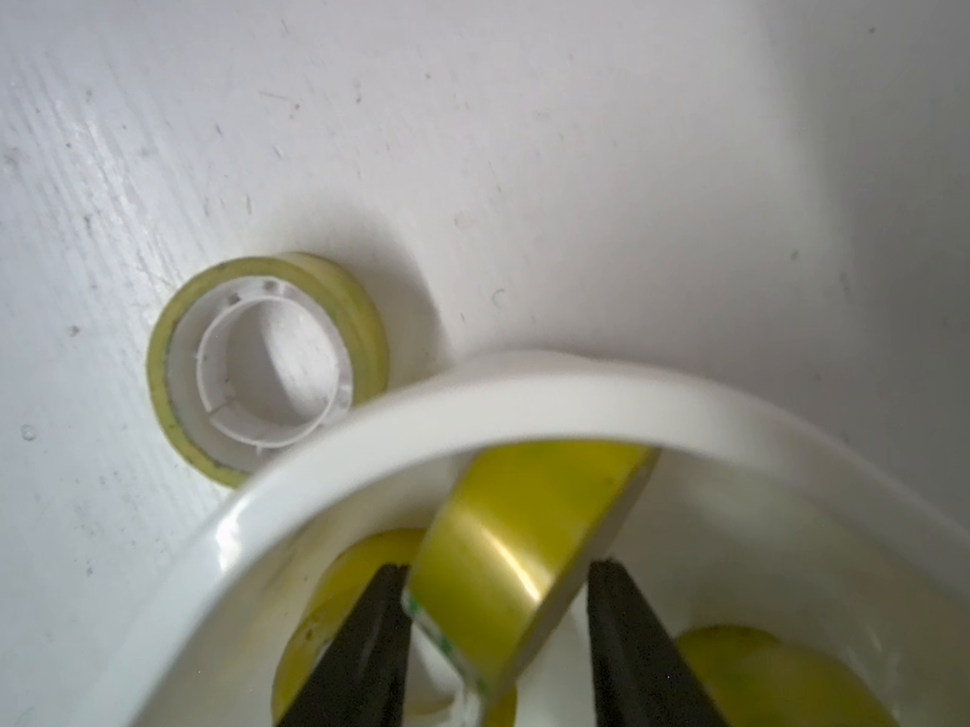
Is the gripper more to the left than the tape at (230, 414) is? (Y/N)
N
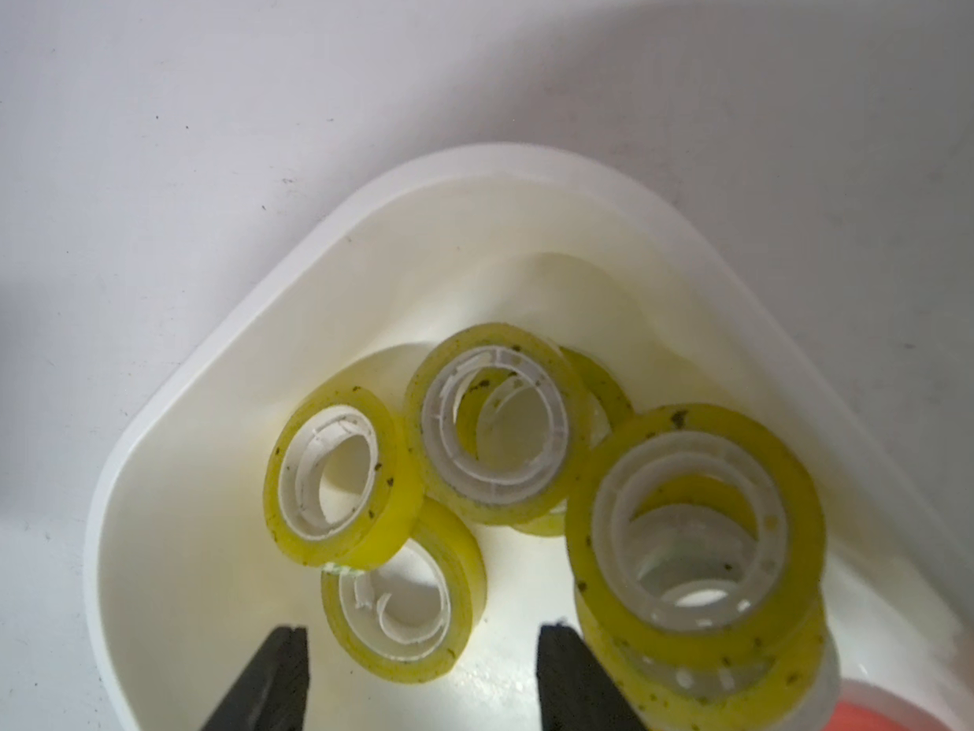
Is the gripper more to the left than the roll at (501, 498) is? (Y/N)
Y
